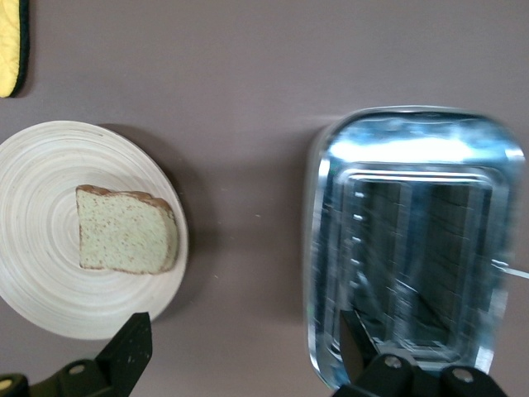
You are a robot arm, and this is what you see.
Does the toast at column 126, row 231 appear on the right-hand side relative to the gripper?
no
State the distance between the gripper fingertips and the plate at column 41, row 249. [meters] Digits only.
0.438
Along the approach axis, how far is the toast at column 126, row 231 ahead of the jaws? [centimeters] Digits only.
26.2
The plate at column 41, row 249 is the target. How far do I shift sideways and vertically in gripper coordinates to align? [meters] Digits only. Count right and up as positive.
-0.315, -0.047
